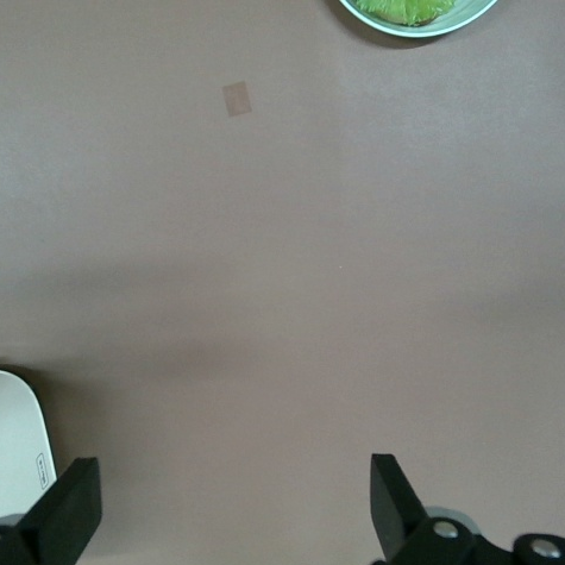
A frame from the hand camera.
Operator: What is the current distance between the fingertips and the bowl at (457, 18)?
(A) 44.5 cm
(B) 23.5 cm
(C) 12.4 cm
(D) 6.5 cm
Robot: (A) 44.5 cm
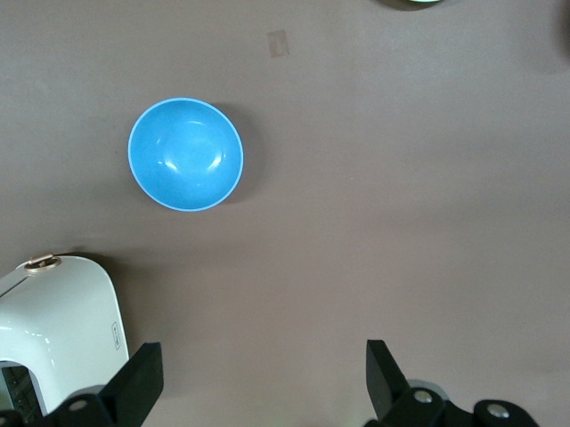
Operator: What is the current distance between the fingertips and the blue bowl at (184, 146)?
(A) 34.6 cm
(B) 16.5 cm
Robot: (A) 34.6 cm
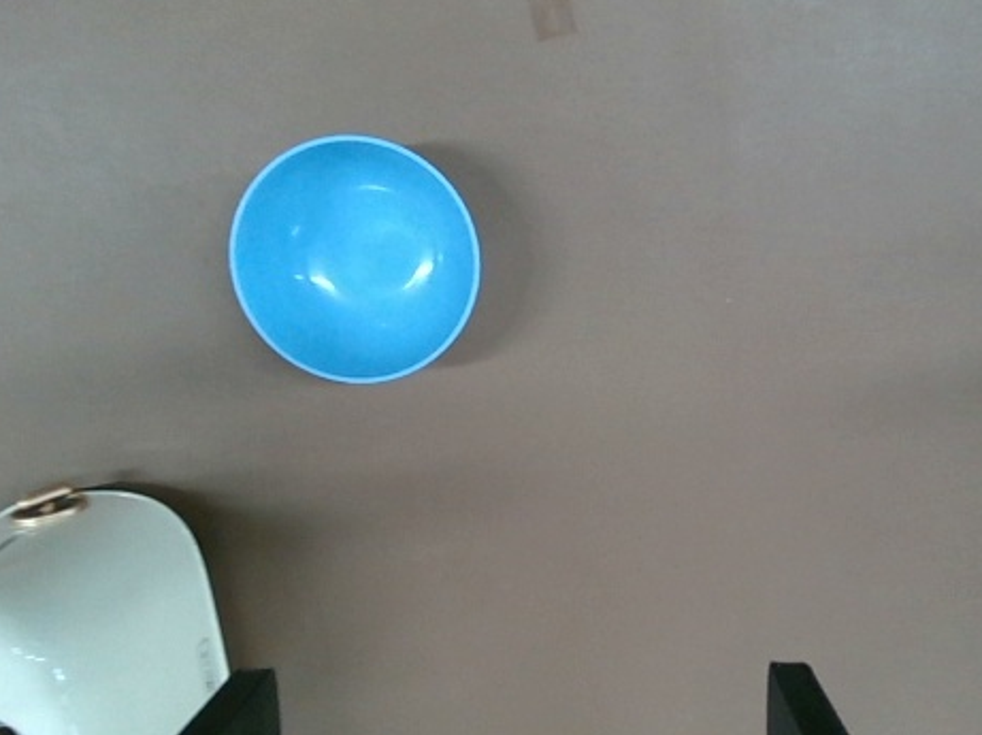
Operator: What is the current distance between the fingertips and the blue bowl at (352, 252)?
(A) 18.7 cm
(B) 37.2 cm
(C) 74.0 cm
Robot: (B) 37.2 cm
